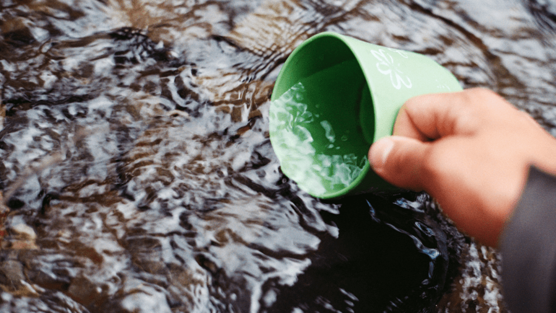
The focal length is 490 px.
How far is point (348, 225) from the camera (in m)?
0.267
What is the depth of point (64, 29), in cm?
34.7
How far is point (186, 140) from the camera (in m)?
0.299
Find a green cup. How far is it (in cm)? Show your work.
Pixel: (344, 108)
Edge pixels: (282, 170), (400, 50)
Size in the image = √((400 - 282)² + (170 - 50)²) = 168 px
Real size ≈ 9.8 cm
Depth = focal length × real size / size in the image = 490 × 9.8 / 168 = 28.6 cm
